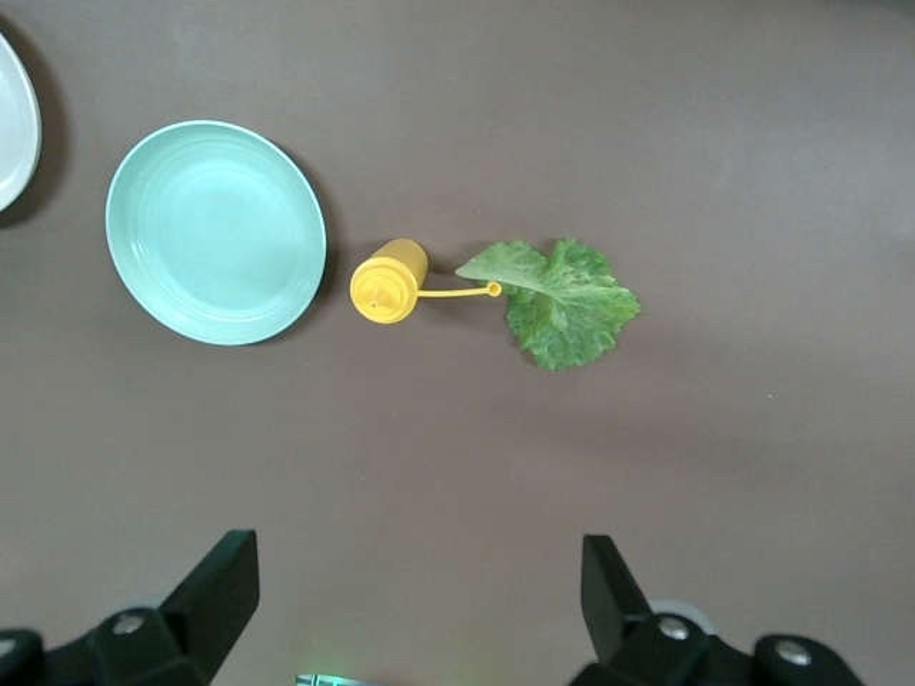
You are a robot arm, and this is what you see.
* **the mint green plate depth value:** 0.51 m
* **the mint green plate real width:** 0.20 m
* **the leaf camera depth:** 0.51 m
